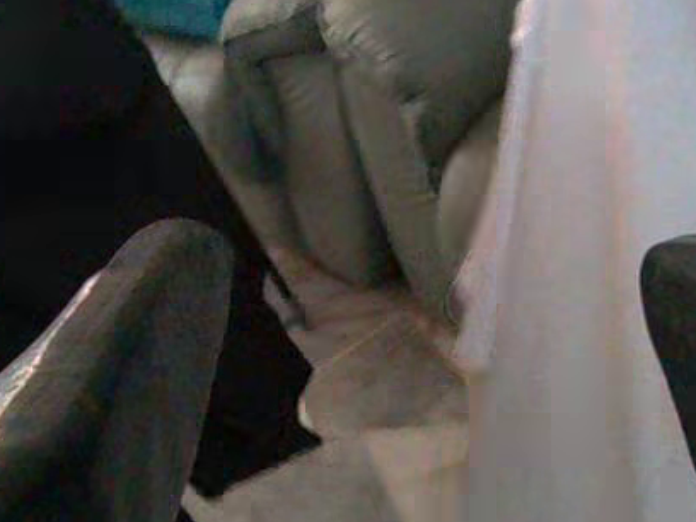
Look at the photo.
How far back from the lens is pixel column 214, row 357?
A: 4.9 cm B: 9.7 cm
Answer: B
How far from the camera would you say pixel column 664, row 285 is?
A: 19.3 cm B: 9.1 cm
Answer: B
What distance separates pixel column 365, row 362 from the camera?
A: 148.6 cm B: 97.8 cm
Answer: B
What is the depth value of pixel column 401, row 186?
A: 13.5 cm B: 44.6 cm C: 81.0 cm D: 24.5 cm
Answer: C
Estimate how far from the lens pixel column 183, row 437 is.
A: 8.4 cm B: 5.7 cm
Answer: A
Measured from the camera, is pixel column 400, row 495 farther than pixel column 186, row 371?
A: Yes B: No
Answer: A
